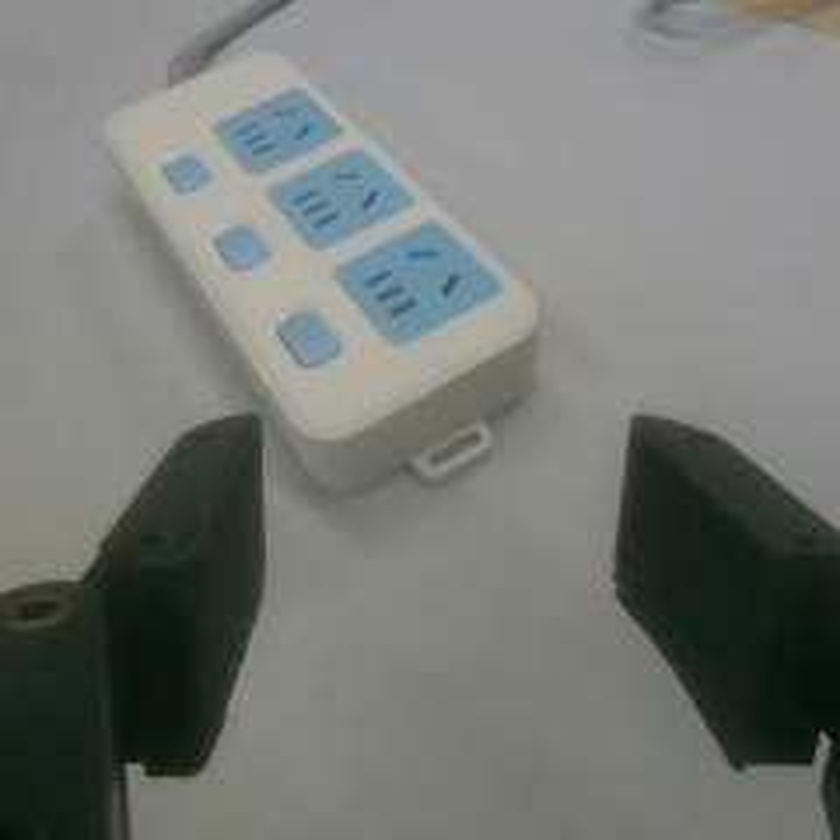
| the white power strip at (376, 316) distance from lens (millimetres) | 197 |
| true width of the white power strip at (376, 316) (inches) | 2.8 |
